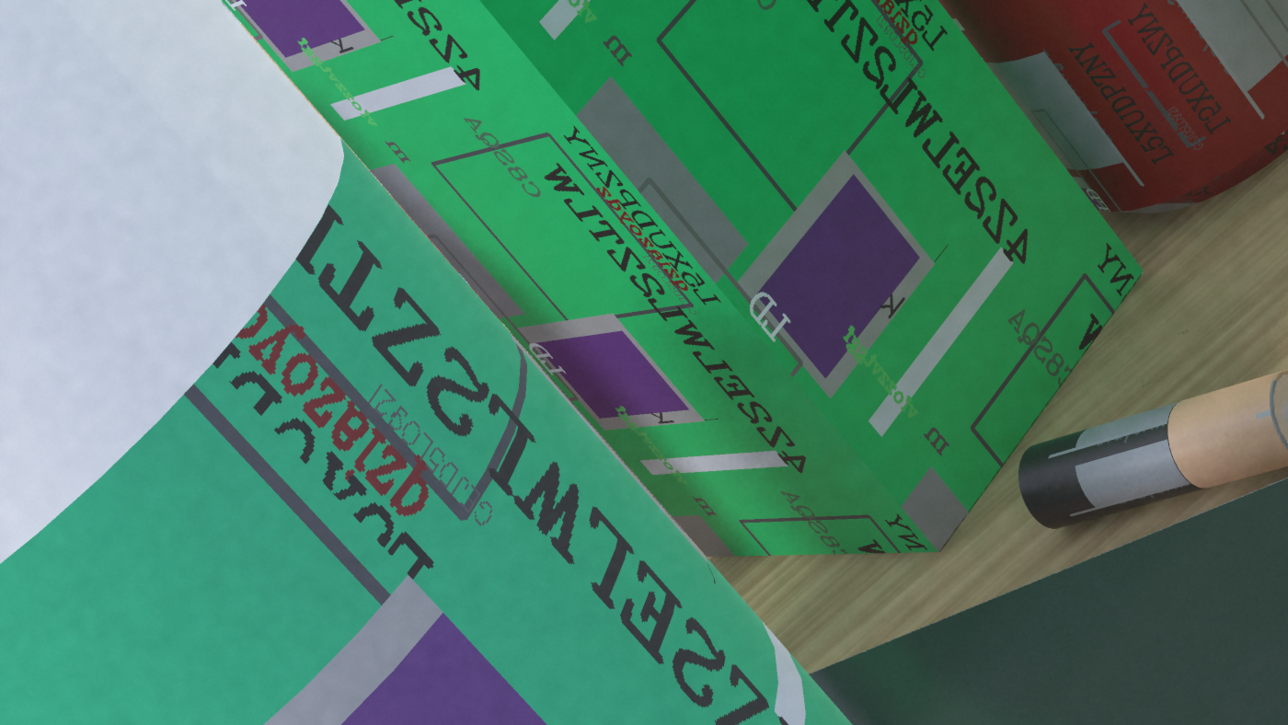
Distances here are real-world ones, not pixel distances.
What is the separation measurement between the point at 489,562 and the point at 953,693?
16.4 centimetres

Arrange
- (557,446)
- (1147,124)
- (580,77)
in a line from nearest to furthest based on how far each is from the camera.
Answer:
1. (557,446)
2. (580,77)
3. (1147,124)

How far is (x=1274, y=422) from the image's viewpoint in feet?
1.423

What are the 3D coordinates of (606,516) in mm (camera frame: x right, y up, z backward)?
(-4, -17, -309)

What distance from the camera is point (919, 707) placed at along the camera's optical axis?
443 mm

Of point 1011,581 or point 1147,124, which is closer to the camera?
point 1011,581

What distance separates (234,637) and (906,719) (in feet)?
0.612

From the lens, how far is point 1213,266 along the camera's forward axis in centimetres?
51.0

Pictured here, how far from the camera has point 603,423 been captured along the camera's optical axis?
1.760 feet

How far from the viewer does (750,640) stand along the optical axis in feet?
1.061

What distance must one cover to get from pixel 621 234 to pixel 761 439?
0.160 feet

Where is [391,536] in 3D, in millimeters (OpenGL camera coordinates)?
(-25, -17, -284)

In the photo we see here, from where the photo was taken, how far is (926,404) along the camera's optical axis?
494mm

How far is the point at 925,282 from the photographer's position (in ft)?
1.628

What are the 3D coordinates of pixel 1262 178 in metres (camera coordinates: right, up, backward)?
(0.113, 0.034, -0.523)

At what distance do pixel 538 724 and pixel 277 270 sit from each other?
0.053m

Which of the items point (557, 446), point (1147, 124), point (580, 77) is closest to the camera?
point (557, 446)

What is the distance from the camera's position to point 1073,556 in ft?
1.526

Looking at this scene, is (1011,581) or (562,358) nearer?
(1011,581)

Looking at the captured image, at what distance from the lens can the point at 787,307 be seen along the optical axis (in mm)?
479

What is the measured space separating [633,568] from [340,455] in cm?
4.0

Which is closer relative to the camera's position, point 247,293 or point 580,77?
point 247,293

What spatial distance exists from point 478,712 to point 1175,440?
0.187 m
